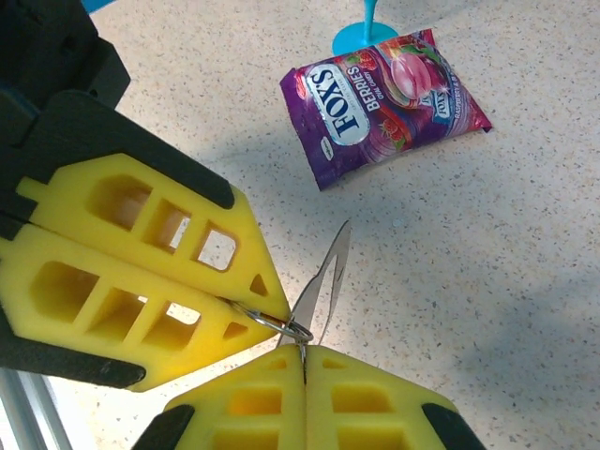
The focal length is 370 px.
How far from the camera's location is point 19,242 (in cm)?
6.5

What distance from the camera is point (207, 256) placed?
31.0 cm

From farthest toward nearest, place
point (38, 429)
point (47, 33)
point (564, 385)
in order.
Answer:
point (38, 429) → point (564, 385) → point (47, 33)

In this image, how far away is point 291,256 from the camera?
30.4 cm

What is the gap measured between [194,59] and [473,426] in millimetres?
433

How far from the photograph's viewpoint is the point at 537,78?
360 millimetres

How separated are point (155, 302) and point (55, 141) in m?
0.037

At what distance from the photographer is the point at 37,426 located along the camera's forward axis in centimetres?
27.1

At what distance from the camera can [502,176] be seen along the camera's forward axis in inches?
12.56

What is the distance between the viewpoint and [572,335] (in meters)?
0.262

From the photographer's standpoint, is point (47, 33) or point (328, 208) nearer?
point (47, 33)

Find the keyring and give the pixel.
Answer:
[297, 331]

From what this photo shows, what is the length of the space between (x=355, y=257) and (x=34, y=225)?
252mm

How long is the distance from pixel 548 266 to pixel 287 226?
21.0cm

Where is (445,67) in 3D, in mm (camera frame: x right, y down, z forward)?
(134, -150, 338)

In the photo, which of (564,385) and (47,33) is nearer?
(47,33)

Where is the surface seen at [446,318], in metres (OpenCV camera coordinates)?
(0.109, 0.067, 0.274)

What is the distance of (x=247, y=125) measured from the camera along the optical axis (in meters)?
0.365
